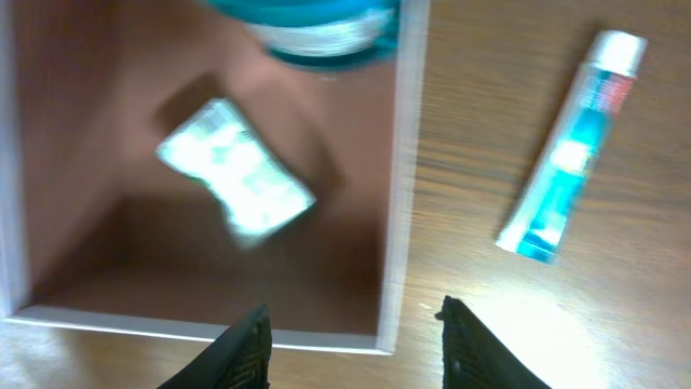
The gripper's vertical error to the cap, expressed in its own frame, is 6 cm up.
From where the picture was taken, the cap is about 21 cm away.
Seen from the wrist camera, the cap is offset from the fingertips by 16 cm right.
